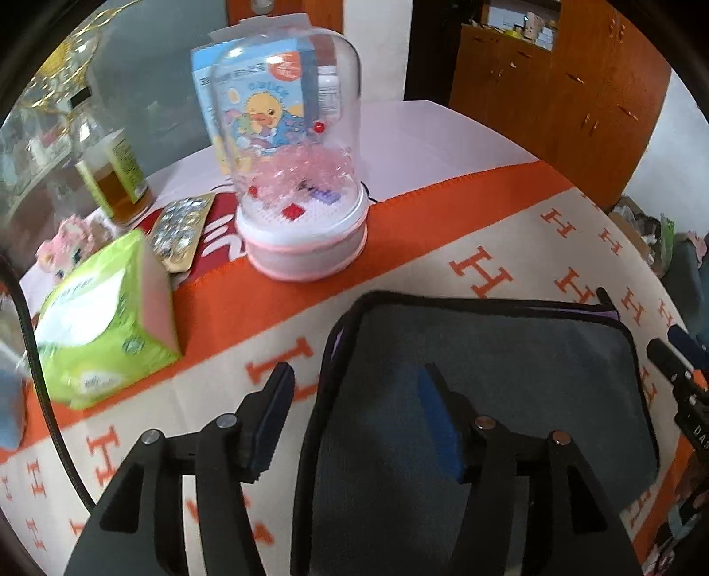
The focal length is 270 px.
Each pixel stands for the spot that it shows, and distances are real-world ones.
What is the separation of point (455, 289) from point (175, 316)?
0.224m

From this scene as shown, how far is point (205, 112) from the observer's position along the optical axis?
217 millimetres

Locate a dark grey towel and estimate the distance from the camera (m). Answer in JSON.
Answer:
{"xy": [510, 355], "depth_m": 0.163}

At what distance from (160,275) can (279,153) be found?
0.450 ft

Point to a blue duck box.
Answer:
[257,102]

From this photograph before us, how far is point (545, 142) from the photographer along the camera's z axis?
114.6cm

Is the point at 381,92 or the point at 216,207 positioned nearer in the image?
the point at 216,207

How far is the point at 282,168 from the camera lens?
0.149 metres

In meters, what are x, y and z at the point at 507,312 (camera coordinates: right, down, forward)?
(0.116, 0.009, 0.182)

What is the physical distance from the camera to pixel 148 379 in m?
0.156

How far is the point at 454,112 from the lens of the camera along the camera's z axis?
459mm

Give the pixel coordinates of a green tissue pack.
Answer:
(102, 319)

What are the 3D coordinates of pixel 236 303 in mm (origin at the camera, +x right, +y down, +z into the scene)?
(-88, 2, 194)

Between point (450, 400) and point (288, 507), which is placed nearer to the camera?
point (450, 400)

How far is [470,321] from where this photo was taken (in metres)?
0.176

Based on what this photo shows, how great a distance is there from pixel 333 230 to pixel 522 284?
16.8 centimetres

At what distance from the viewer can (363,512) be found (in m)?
0.111

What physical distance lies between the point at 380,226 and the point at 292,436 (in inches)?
7.27

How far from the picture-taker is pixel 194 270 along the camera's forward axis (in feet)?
0.696

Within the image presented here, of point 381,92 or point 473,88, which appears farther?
point 473,88
